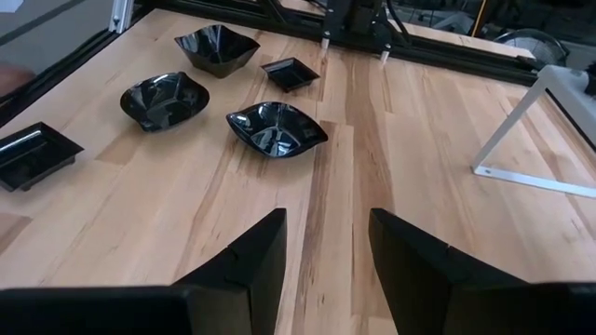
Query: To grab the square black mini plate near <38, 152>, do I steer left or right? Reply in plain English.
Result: To line up with the square black mini plate near <38, 152>, the gripper must shift left.
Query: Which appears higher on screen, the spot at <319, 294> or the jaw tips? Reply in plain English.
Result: The jaw tips are higher in the photo.
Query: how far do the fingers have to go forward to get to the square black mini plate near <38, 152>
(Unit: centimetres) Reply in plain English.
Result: Moving straight along its axis, the tool tip reaches the level of the square black mini plate near <38, 152> after 16.7 cm.
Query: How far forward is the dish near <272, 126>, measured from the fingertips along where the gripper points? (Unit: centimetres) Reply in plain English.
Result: Looking down the gripper's axis, the fingertips are behind the dish near <272, 126> by 24.4 cm.
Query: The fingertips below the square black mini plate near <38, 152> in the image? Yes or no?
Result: Yes.
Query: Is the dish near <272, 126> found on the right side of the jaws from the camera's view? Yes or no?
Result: No.
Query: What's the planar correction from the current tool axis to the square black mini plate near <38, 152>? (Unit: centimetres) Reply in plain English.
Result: The in-plane displacement from the gripper axis to the square black mini plate near <38, 152> amounts to 25.6 cm left and 2.8 cm down.
